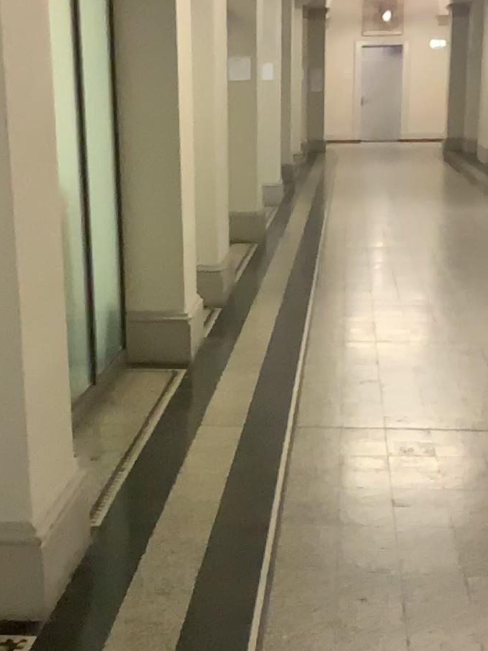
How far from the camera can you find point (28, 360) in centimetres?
325

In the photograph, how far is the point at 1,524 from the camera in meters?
3.32

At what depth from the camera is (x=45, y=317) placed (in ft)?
10.9

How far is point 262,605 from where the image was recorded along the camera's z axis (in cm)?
340

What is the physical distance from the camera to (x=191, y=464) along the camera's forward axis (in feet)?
15.5

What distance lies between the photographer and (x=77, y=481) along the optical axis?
446 centimetres
